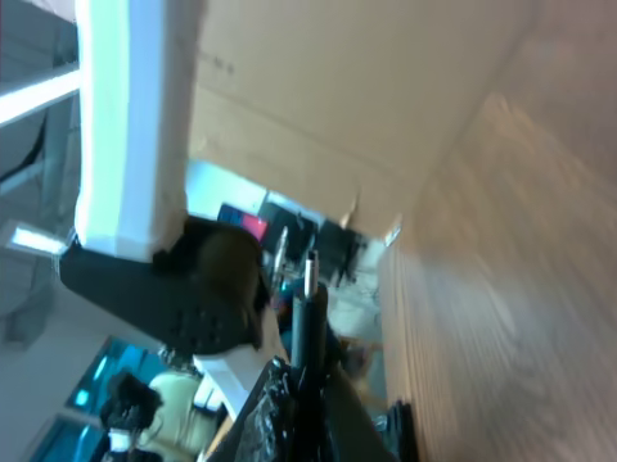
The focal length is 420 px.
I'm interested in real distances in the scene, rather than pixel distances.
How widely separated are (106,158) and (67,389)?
5378mm

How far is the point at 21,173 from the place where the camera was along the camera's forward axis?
3692 mm

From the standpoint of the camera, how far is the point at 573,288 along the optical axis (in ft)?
1.231

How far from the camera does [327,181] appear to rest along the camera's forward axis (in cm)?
81.8

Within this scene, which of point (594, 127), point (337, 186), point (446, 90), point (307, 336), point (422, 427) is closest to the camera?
point (307, 336)

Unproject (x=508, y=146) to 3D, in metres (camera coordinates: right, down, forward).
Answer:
(0.286, -0.120, 0.589)

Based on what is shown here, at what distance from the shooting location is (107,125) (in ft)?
0.769

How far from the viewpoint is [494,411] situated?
40.3cm

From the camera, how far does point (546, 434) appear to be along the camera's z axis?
339 mm

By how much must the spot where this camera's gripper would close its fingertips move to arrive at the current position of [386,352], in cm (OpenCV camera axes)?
(12.5, 16.2, 57.8)

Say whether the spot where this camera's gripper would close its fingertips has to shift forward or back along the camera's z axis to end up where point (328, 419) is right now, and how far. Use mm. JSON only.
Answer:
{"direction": "back", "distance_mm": 30}

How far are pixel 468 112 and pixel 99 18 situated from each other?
2.133 feet

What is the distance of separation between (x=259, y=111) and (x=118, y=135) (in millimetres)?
543

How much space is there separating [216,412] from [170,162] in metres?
1.780

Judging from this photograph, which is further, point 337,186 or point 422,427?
point 337,186

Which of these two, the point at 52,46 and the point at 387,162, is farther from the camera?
the point at 52,46

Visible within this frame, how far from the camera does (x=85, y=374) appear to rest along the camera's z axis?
4789mm

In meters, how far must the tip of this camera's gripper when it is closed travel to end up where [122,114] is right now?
0.198

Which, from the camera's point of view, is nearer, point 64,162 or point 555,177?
point 555,177

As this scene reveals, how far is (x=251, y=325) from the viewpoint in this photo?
0.949 ft

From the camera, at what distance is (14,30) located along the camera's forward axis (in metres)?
2.918

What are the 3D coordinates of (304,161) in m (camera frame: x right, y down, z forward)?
(-0.008, -0.134, 0.799)

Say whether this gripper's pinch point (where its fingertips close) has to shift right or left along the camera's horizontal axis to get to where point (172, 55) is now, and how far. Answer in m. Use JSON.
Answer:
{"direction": "left", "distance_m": 0.075}

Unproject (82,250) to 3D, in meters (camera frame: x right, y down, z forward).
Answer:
(-0.143, 0.013, 0.266)

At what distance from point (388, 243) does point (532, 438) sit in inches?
21.41

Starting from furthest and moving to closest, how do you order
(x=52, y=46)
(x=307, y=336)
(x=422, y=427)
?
(x=52, y=46) → (x=422, y=427) → (x=307, y=336)
